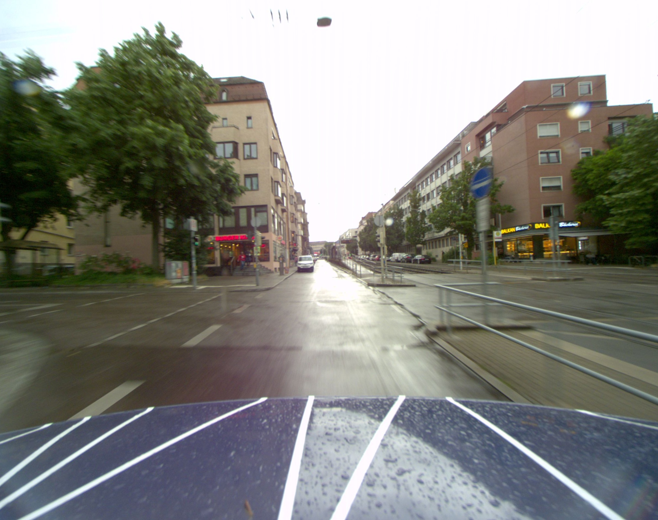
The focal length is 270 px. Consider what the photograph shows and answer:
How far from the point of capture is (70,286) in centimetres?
1430

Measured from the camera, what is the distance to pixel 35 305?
9957mm

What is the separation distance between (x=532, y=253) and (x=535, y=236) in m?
1.81

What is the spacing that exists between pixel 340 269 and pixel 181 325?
23866mm

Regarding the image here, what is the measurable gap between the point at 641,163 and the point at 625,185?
1430 millimetres

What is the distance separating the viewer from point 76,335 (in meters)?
5.81

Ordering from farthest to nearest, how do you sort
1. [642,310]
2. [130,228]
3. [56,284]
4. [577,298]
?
[130,228], [56,284], [577,298], [642,310]

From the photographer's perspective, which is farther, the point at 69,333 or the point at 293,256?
the point at 293,256

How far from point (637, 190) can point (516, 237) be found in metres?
15.0

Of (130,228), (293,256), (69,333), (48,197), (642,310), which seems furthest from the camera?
(293,256)

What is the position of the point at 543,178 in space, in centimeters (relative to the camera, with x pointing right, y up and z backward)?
(2164, 825, -2893)

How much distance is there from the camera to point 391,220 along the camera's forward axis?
62688 mm

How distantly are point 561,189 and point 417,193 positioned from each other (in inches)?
949

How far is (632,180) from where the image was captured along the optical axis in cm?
2016

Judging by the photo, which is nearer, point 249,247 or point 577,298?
point 577,298

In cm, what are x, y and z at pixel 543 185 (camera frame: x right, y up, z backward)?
(2157, 757, -2885)

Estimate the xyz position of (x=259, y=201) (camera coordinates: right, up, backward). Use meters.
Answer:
(-7.11, 5.89, -26.64)

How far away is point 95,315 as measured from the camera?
7899mm

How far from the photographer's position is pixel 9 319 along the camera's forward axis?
297 inches

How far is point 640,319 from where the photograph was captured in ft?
21.8

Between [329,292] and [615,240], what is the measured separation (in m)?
33.1

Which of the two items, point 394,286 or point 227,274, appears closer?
point 394,286

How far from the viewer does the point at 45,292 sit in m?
13.2
